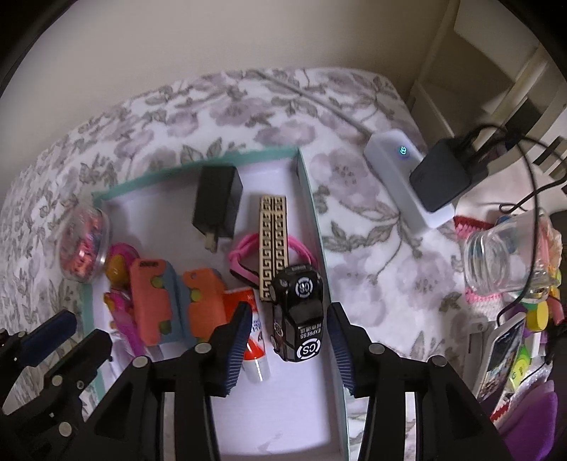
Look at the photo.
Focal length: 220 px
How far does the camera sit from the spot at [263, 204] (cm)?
About 16.4 cm.

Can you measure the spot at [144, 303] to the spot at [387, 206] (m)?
0.237 m

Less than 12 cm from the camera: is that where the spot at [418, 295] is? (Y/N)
N.

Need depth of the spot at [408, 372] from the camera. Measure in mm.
Somewhere near 62 mm.

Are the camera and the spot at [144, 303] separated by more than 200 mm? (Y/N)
N.

